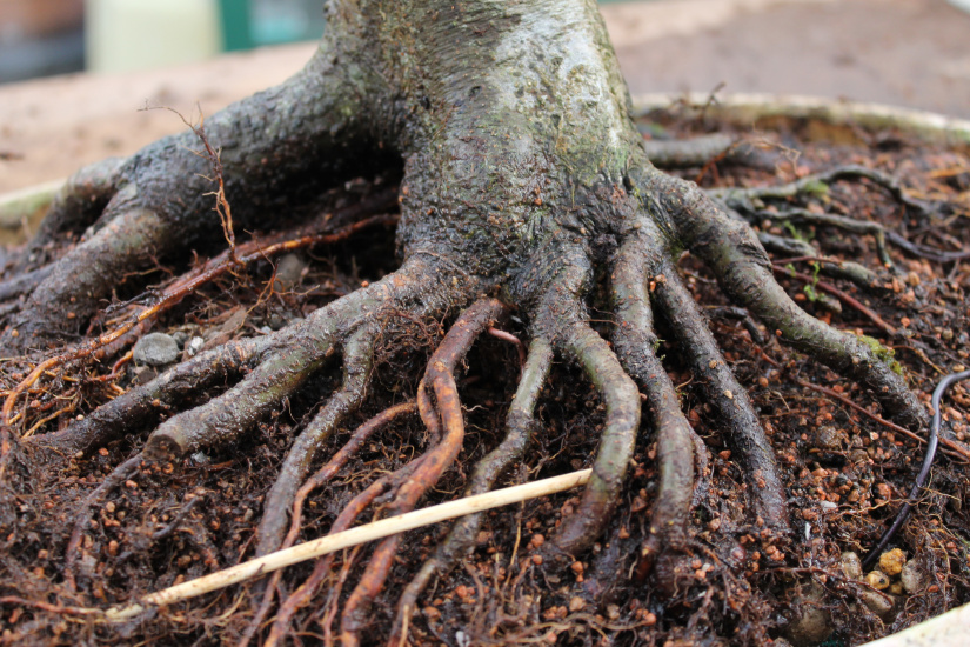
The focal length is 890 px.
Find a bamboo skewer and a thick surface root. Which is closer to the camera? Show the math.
Bamboo skewer: pixel (352, 540), depth: about 16.6 cm
Thick surface root: pixel (774, 300), depth: about 20.6 cm
Depths: 16.6 < 20.6
Closer: bamboo skewer
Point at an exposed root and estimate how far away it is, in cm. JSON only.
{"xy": [660, 407], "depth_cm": 18.4}
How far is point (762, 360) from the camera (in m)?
0.216
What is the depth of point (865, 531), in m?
0.193
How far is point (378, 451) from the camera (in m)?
0.193
